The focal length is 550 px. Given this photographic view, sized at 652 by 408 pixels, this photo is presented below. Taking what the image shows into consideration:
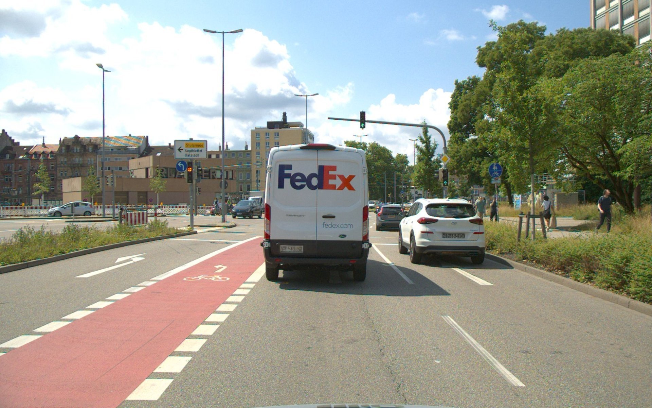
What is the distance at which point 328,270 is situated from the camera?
10853 mm

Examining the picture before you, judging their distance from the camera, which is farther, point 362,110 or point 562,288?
point 362,110

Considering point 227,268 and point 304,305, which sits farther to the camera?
point 227,268

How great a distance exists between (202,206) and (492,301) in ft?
192

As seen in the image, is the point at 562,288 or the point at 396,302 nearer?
the point at 396,302

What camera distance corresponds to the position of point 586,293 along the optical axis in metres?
9.61

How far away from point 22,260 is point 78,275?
6.65 feet

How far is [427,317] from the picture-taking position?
25.0ft

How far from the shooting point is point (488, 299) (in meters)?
8.91

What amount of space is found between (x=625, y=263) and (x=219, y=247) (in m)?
12.3

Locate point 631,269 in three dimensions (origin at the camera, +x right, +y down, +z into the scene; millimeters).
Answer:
(4842, 1060, 8831)

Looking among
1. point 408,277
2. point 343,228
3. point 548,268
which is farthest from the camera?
point 548,268

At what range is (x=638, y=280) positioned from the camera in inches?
338

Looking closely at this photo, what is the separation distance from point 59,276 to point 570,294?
9.51 m

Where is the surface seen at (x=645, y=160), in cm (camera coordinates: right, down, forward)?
(1278, -154, 2234)

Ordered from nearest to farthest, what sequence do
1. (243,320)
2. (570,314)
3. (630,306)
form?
(243,320) → (570,314) → (630,306)

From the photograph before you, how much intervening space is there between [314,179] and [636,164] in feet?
71.2

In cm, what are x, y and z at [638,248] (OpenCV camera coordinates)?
(511, 76, 912)

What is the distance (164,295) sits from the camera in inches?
353

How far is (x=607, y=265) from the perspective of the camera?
32.4ft

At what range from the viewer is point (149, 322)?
6895 millimetres

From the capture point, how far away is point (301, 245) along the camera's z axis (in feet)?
32.3

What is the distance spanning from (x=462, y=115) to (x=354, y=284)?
55.4 meters
